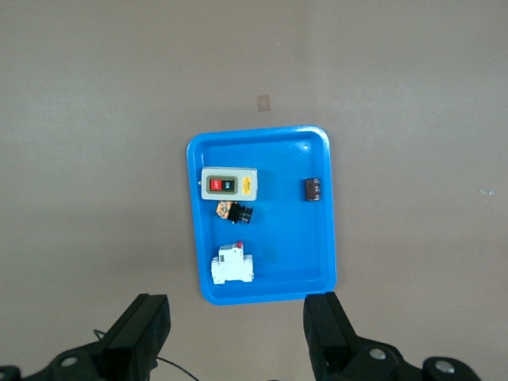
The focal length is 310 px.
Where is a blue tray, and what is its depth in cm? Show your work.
Location: (288, 236)
Edge pixels: (256, 130), (269, 300)
Size in the image = sqrt((269 - 256)^2 + (300 - 130)^2) = 170 px
Real size: about 32.5 cm
Distance = focal length * real size / size in the image = 310 * 32.5 / 170 = 59.3 cm
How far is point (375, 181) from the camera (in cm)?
60.2
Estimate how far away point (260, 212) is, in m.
0.606
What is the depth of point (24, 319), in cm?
63.2
